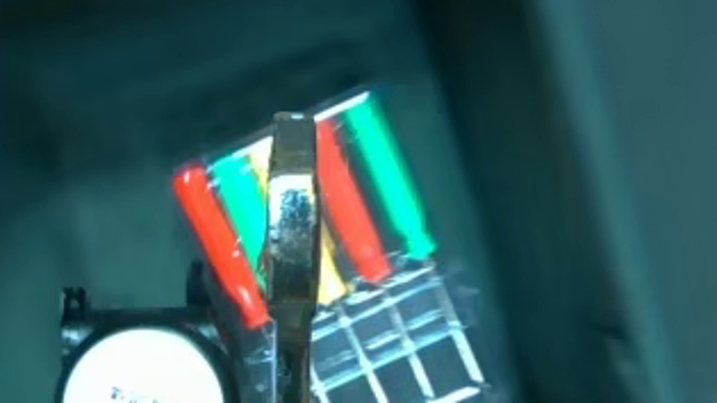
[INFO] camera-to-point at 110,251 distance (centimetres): 22.9
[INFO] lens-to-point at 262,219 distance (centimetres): 22.4
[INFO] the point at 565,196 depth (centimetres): 18.2
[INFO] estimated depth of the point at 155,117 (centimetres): 23.0
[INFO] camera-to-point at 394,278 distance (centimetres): 23.7
